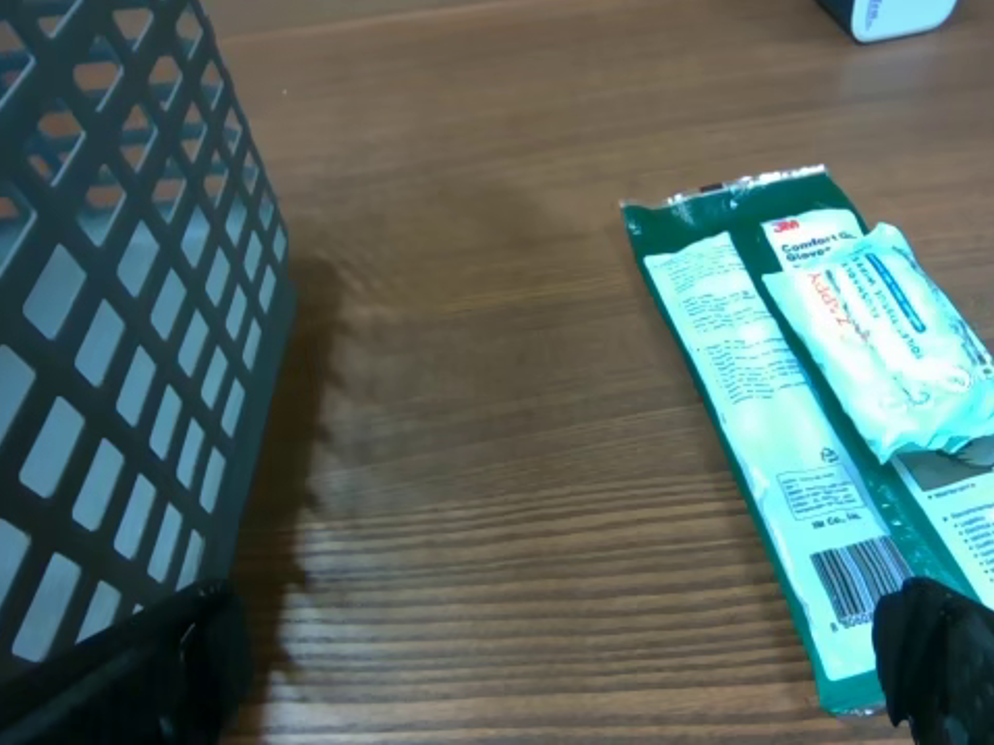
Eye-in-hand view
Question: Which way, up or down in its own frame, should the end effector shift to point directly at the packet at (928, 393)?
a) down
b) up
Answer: a

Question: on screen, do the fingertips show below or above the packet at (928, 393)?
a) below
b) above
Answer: a

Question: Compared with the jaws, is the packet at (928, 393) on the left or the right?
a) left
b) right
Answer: b

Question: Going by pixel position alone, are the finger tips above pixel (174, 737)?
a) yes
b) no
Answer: a

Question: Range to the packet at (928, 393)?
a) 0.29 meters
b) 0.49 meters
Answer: a

